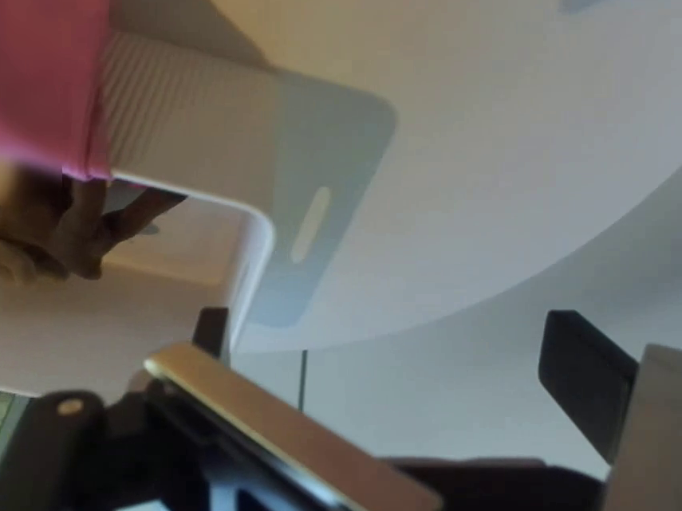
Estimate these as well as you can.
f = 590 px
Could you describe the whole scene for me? A pale, open bin with a slot-shaped handle hole sits on a white surface with a curved edge, and its shadow falls beside it. Something pink and fabric-like hangs over the bin at the upper left, with a brown shape just below it. Dark gripper parts and a tan bar fill the bottom of the view.
Would you say the spot @ (40, 224) sits under 200mm away from the camera? No.
What depth would a depth sensor at the camera report for the spot at (1, 17)? Roughly 304mm.
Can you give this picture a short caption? Gripper beside an open white bin
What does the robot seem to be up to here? It seems to be handling items in or around an open container, though the exact task isn't clear.
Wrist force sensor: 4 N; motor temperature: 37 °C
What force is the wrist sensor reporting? The wrist force sensor is reporting 4 N.
